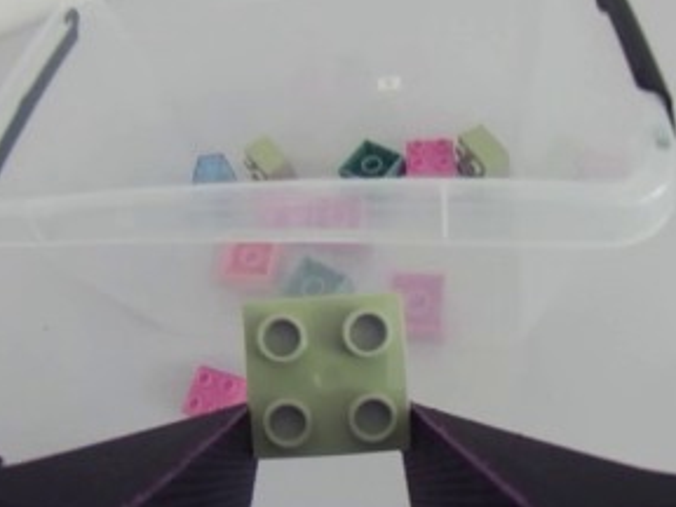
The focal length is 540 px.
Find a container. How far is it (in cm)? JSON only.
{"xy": [311, 210], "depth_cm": 14.6}
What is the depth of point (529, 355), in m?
0.29
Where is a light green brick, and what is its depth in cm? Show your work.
Position in the image: (329, 379)
Opposite edges: (322, 294), (331, 453)
Span in the image = √((331 - 322)² + (453 - 294)²) = 159 px
Actual span ≈ 3.1 cm
Distance = focal length × actual span / span in the image = 540 × 3.1 / 159 = 10.5 cm
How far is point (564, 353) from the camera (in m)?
0.28
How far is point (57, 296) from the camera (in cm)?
37.5
